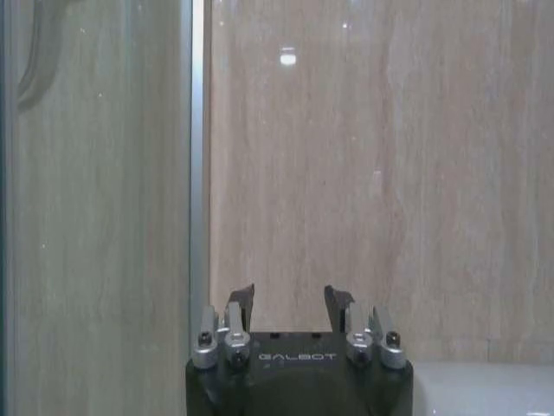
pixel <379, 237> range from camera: 53 centimetres
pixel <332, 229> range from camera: 53 centimetres
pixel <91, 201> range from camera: 53 centimetres
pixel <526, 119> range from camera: 52 centimetres
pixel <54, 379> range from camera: 53 centimetres
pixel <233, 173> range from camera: 55 centimetres
